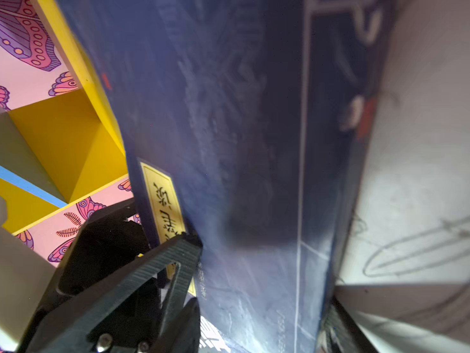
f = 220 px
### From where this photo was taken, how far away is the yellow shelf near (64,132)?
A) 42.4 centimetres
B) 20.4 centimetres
A

